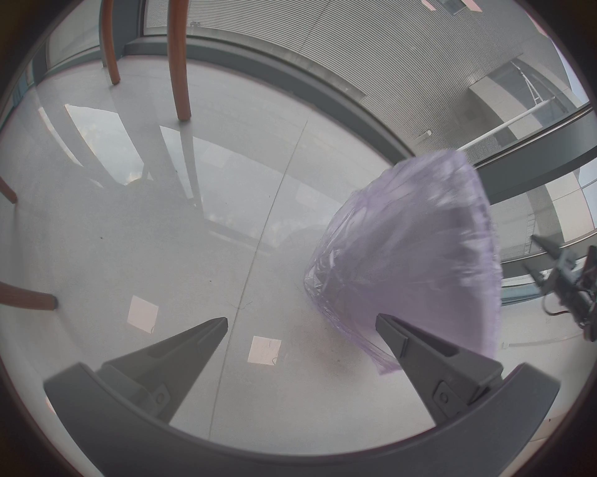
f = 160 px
Input: Looking at this photo, what's the depth of pixel column 224, row 205 in inches? Digits only.
Output: 9.2
Input: From the camera, how far is pixel column 256, row 135 in inches? Digits only.
Output: 10.9
Input: How far from the camera would you say pixel column 318, row 198 is in inches? Digits only.
Output: 12.0
Input: Find the depth of pixel column 287, row 226. Give it in inches. Digits only.
Output: 10.6
Input: How big is the depth gap between pixel column 302, row 167 and pixel column 254, row 231 in inches? Digits only.
Output: 2.2
